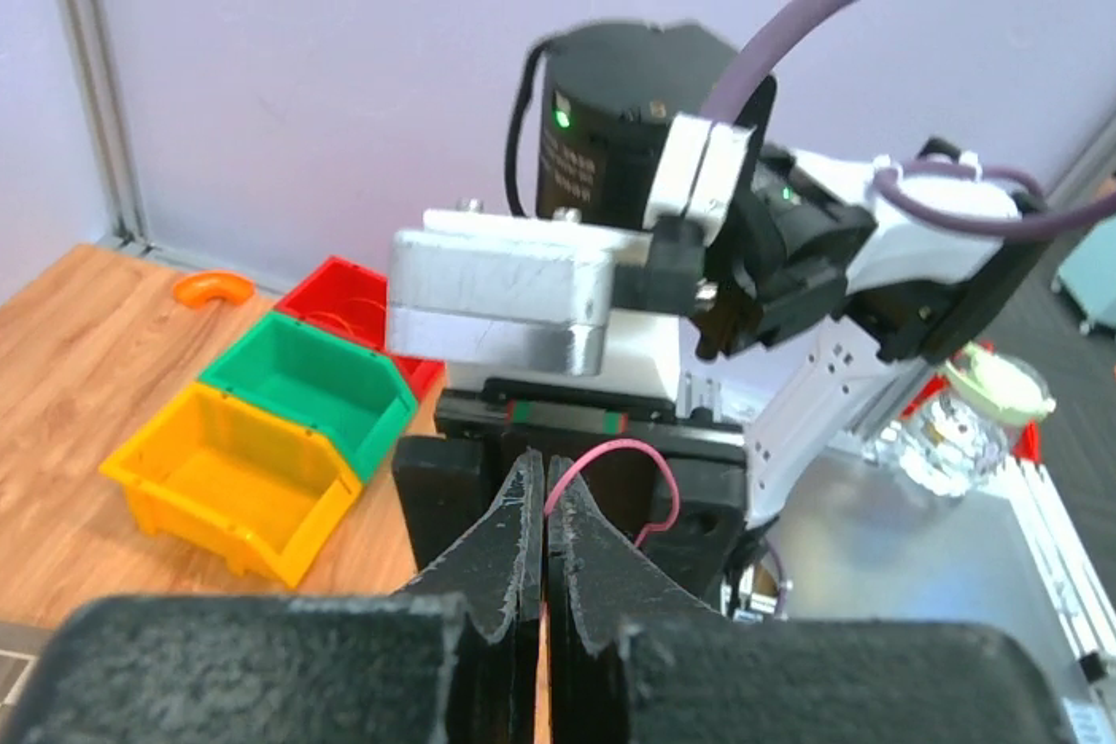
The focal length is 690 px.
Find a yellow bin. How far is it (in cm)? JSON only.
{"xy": [237, 480], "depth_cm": 66.6}
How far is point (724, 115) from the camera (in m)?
0.187
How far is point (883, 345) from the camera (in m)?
0.476
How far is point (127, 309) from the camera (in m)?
0.784
